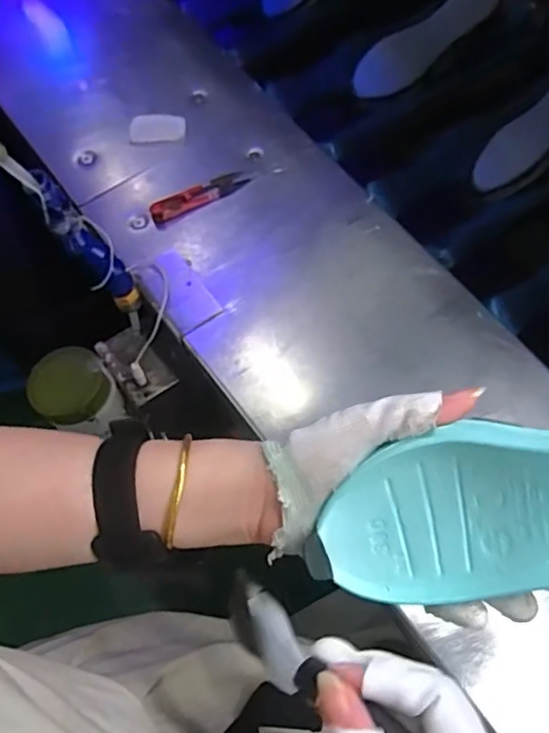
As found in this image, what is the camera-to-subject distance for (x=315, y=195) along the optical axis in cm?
62.7

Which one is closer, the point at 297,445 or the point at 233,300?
the point at 297,445

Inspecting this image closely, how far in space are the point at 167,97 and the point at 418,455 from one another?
579 mm

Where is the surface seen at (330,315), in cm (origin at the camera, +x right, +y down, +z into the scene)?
(5.1, -4.2, 55.8)

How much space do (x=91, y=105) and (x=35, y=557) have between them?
1.854 ft

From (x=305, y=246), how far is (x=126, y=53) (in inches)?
14.04

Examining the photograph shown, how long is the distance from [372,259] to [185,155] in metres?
0.224

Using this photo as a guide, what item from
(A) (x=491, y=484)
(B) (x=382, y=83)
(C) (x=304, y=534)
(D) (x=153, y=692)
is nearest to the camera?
(A) (x=491, y=484)

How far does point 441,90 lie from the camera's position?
75.7 centimetres

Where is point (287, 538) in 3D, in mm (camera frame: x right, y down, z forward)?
(7, 86, 302)

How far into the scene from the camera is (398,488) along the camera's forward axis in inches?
11.56

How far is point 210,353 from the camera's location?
55.4 centimetres

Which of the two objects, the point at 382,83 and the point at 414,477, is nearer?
the point at 414,477

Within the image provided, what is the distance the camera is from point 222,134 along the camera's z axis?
67.7cm

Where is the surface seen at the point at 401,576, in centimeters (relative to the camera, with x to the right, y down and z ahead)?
(6.4, 10.5, 29.6)

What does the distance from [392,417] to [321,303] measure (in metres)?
0.292

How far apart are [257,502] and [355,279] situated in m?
0.315

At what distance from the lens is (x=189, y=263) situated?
23.71 inches

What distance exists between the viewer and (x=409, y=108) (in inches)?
29.79

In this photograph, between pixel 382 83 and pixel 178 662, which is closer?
pixel 178 662

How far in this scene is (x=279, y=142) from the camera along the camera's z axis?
671 mm

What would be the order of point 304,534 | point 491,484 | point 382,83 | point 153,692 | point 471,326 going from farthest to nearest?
point 382,83, point 471,326, point 153,692, point 304,534, point 491,484

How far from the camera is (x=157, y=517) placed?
31.2cm
